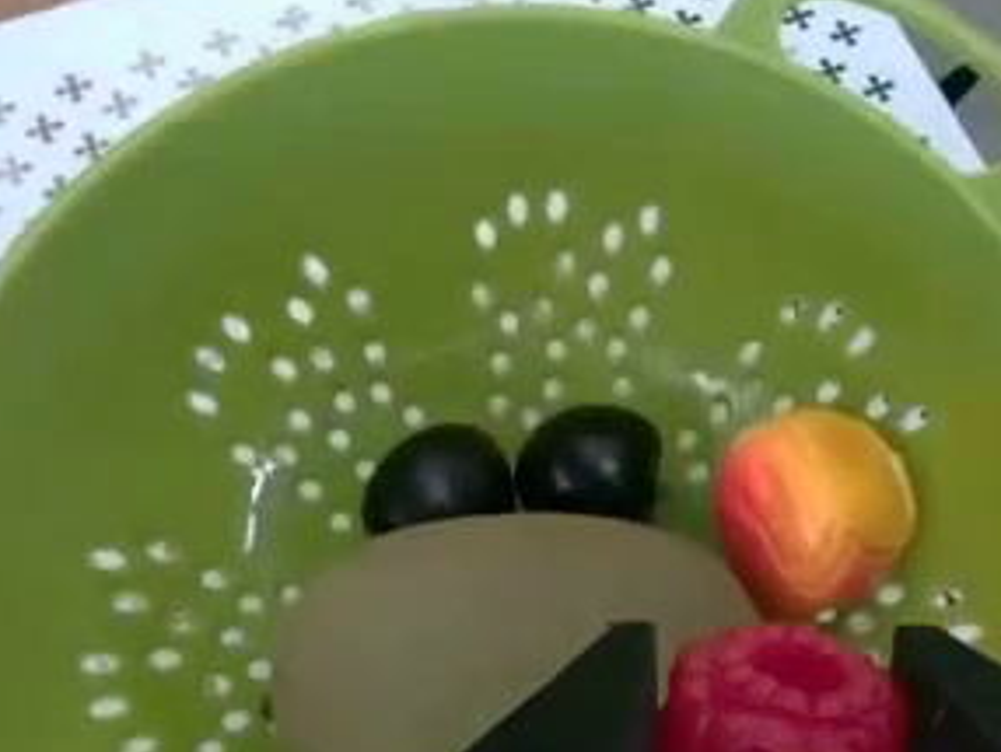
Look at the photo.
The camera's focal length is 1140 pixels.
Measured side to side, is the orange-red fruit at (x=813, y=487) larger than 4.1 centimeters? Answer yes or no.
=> No
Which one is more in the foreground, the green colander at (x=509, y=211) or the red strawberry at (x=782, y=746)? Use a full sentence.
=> For the green colander at (x=509, y=211) versus the red strawberry at (x=782, y=746), closer to the camera is the red strawberry.
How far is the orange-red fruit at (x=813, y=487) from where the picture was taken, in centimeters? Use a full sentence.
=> The estimated depth of the orange-red fruit at (x=813, y=487) from the camera is 17.6 centimeters.
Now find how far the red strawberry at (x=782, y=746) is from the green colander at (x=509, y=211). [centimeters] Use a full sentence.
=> The straight-line distance between the green colander at (x=509, y=211) and the red strawberry at (x=782, y=746) is 11.7 centimeters.
